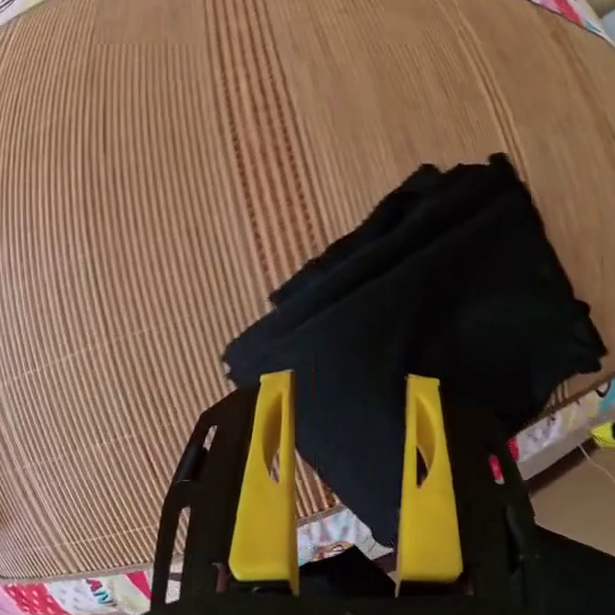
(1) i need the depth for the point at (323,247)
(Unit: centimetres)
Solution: 38 centimetres.
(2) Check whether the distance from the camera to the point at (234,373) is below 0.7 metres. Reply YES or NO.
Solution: YES.
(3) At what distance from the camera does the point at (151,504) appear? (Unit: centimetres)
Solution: 33 centimetres.
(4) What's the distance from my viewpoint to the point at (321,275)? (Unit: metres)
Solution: 0.36 metres.
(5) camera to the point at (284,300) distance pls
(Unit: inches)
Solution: 14 inches.
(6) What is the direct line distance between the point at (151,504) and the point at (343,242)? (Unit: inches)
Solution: 16 inches.
